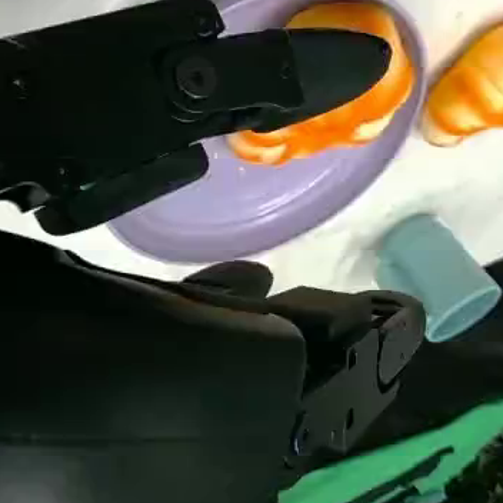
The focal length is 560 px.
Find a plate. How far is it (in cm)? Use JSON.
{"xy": [230, 220], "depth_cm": 35.6}
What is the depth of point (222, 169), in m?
0.33
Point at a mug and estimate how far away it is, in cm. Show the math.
Pixel: (436, 276)
Endpoints: (390, 230), (473, 323)
Apparent size = sqrt((473 - 390)^2 + (323 - 230)^2) = 125 px
Real size: about 11.8 cm
Depth = focal length * real size / apparent size = 560 * 11.8 / 125 = 52.9 cm
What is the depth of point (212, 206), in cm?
34.0
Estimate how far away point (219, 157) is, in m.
0.32
